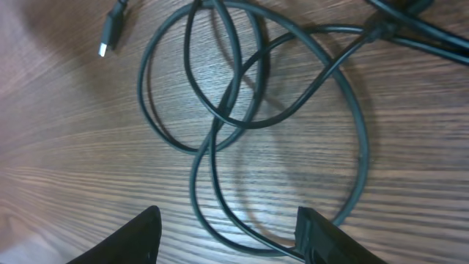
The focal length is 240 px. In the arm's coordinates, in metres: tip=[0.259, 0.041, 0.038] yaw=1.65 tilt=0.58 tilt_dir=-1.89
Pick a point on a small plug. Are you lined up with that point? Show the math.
Small plug: at (113, 26)
Where the gripper would land: (278, 175)
Error right in the picture ~ -0.135 m
Error up in the picture ~ 0.093 m
Picture right, in the arm's axes = (cos(yaw), sin(yaw)) = (cos(1.65), sin(1.65)) = (-0.079, 0.997)
Picture up, in the arm's axes = (-sin(yaw), cos(yaw)) = (-0.997, -0.079)
Move = error right * picture right + error up * picture up = -0.135 * (-0.079, 0.997) + 0.093 * (-0.997, -0.079) = (-0.082, -0.142) m
New position = tip + move = (0.259, 0.041) + (-0.082, -0.142) = (0.177, -0.101) m
Distance to move = sqrt((-0.082)**2 + (-0.142)**2) = 0.164 m
Lined up (within 0.02 m)? 0.164 >= 0.02, so no
